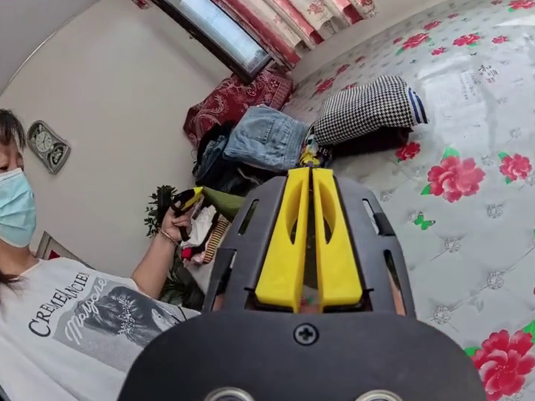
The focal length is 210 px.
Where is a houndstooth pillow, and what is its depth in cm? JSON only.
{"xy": [357, 112], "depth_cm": 68.6}
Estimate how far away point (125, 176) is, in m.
1.566
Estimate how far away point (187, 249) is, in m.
1.116
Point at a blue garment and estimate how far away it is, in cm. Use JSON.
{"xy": [268, 138], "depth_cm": 97.7}
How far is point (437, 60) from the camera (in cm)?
79.9
